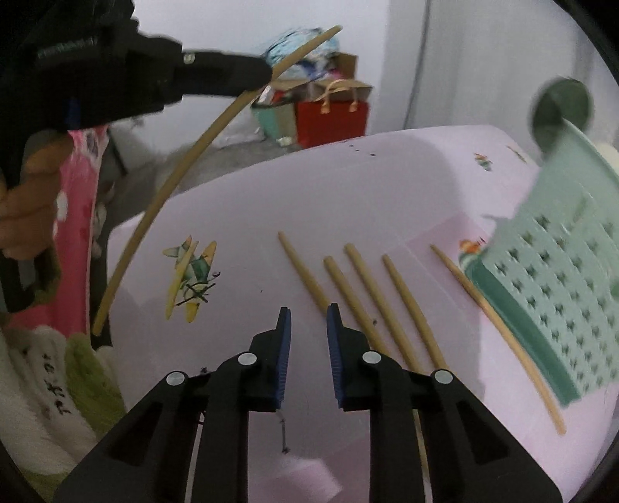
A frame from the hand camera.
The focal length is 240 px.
farther from camera: point (290, 157) or point (437, 348)? Tell me briefly.
Answer: Ranking point (290, 157) and point (437, 348) by depth, the farther comes out as point (290, 157).
Farther one, point (365, 138) or point (368, 393)? Tell me briefly.
Answer: Depth comparison of point (365, 138) and point (368, 393): the farther is point (365, 138).
Depth of point (418, 239) from the viewer, in metres? Tell me briefly.
Answer: Along the camera's viewing axis, point (418, 239) is 0.179 m out.
What's the distance from my viewpoint to point (260, 447), in metres? Tell me briefly.
Answer: The depth of point (260, 447) is 0.096 m.
Guess how far point (384, 234) is from the lens. (in metres) Tell me briefly.
Answer: The distance from the camera to point (384, 234) is 0.182 m.
